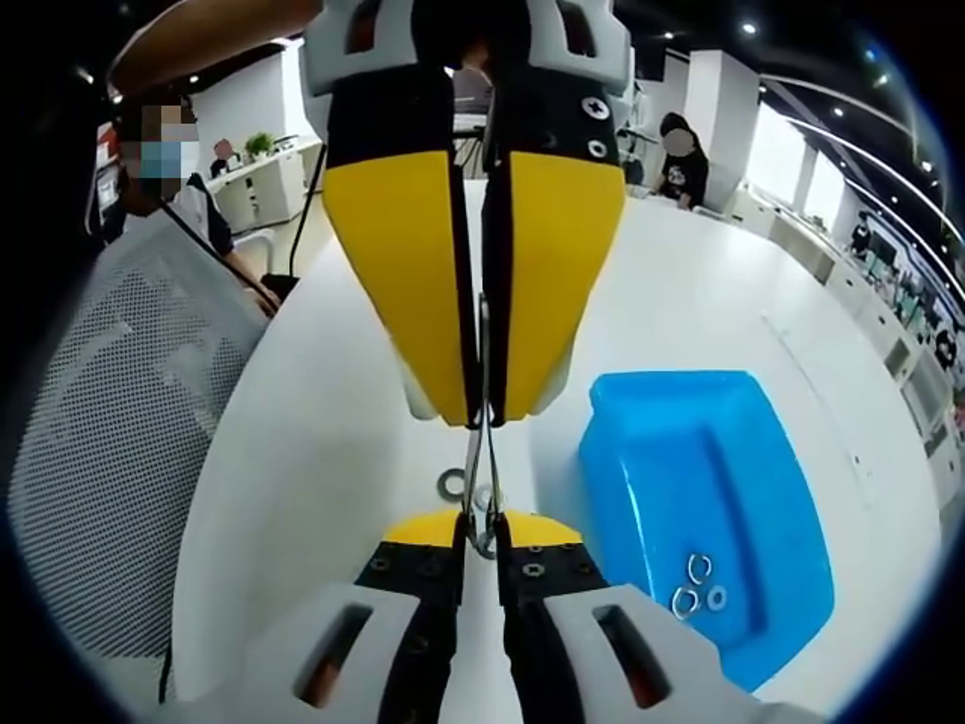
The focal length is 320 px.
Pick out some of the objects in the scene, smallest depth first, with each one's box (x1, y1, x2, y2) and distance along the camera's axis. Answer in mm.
1. metal ring: [587, 139, 608, 158]; 44 mm
2. green potted plant: [244, 131, 274, 160]; 2119 mm
3. white cabinet: [208, 149, 306, 234]; 2275 mm

